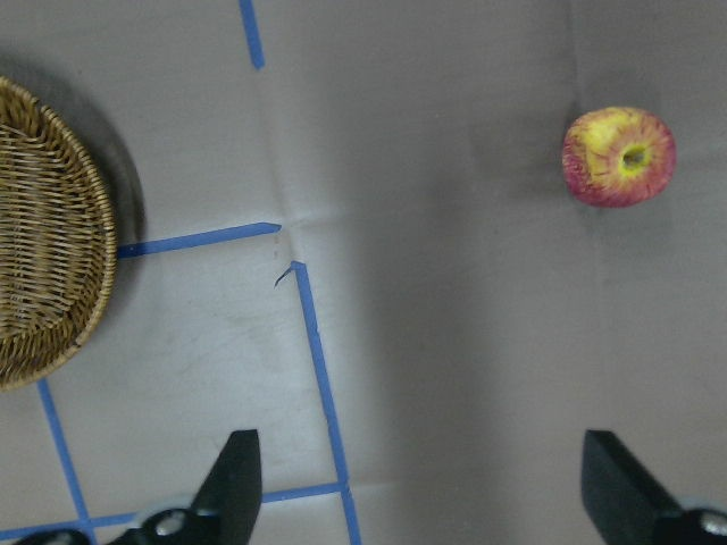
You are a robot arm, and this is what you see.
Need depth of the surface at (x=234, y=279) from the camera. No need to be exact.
About 429 mm
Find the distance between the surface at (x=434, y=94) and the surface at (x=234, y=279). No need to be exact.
About 215 mm
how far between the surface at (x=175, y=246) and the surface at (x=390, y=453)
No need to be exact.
About 250 mm
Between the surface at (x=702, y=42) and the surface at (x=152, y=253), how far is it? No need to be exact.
About 459 mm
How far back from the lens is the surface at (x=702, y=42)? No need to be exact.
About 400 mm
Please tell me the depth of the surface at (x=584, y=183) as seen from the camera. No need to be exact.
About 364 mm
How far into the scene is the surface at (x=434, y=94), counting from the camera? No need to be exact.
About 404 mm
